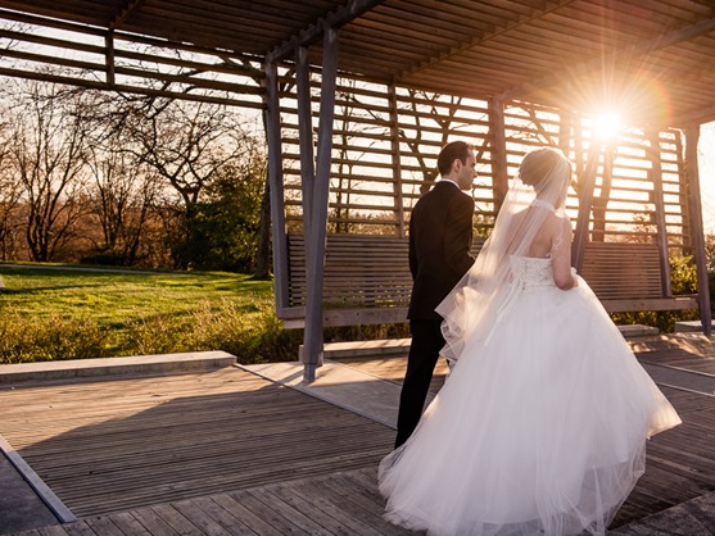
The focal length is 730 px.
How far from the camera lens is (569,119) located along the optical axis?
438 inches

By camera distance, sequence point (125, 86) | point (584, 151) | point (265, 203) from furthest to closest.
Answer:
point (265, 203) > point (584, 151) > point (125, 86)

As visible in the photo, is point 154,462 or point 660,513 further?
point 154,462

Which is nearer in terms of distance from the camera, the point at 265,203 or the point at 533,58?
the point at 533,58

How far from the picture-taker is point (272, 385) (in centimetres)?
716

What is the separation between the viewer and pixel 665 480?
4392 millimetres

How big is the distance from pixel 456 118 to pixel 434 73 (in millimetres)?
637

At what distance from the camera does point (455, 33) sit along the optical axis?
25.5 ft

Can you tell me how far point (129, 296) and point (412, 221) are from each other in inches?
485

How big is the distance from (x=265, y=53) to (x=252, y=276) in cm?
1345

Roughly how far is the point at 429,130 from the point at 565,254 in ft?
20.3

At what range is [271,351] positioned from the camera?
10.1 m

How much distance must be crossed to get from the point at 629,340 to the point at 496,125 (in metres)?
3.70

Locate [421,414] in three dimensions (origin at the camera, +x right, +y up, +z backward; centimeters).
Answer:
(40, -91, -453)

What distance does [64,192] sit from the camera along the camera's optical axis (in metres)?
28.4

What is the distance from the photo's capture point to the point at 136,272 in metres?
21.4

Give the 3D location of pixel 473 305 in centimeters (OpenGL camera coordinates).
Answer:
(66, -22, -419)

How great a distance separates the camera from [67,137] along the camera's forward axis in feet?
88.3

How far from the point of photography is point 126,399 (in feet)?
21.0

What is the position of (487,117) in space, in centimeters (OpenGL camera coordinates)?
(185, 215, -1042)

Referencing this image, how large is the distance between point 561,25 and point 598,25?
15.2 inches

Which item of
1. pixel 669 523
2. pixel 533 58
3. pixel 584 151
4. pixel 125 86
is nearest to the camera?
pixel 669 523

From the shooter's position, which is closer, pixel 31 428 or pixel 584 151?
pixel 31 428
